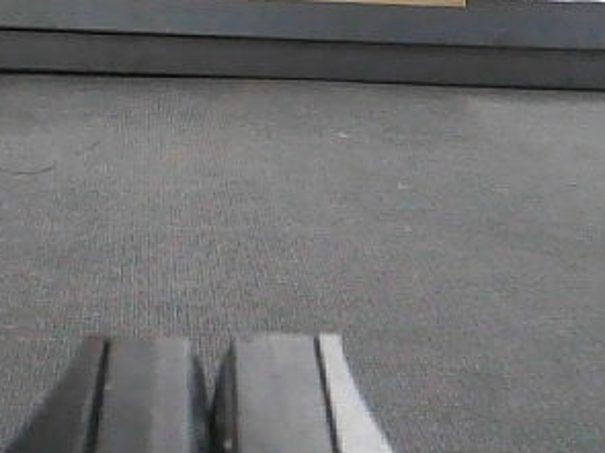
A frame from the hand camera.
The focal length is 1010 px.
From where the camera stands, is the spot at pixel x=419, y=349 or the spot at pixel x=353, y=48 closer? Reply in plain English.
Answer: Between the spot at pixel x=419, y=349 and the spot at pixel x=353, y=48, the one more in the foreground is the spot at pixel x=419, y=349.
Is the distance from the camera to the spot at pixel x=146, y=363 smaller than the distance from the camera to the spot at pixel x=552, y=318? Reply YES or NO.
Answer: YES
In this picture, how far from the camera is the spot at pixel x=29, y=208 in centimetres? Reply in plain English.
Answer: Relative to the camera, the spot at pixel x=29, y=208 sits at a depth of 60.2 centimeters.
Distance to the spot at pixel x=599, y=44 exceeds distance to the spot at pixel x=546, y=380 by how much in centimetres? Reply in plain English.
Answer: Subtracting the depth of the spot at pixel x=546, y=380 from that of the spot at pixel x=599, y=44 gives 49.4 centimeters.
